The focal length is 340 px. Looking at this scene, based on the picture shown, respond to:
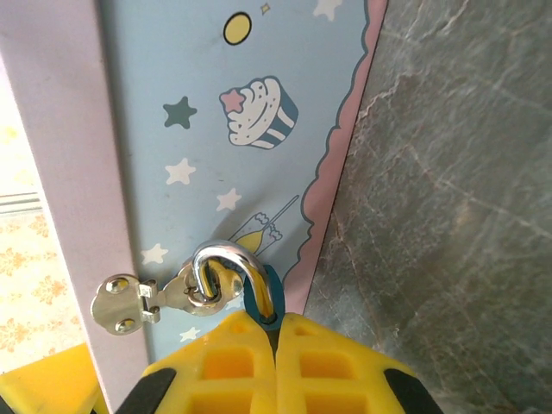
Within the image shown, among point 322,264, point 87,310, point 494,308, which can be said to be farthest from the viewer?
point 322,264

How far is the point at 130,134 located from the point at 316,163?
0.156 ft

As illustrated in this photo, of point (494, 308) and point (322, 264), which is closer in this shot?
point (494, 308)

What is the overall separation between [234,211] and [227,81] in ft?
0.111

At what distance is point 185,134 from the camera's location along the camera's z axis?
0.234 feet

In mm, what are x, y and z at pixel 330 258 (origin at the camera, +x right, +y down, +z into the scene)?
(17, 18, 113)

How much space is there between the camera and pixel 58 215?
2.67 inches

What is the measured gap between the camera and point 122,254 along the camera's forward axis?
0.080 metres

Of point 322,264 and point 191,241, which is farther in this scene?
point 322,264

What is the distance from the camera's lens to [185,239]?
87mm

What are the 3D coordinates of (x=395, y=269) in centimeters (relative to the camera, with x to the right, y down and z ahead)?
(2.9, 1.7, 8.6)

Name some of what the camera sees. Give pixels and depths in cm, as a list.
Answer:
- tin box (216,172): 7.9 cm

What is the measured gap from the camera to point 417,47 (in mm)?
70

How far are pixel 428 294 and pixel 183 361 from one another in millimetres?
55

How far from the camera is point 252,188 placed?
0.087 m

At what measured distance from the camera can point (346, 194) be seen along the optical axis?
10.0 centimetres

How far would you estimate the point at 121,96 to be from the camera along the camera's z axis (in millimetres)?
62

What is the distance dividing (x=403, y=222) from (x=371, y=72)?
0.124 feet
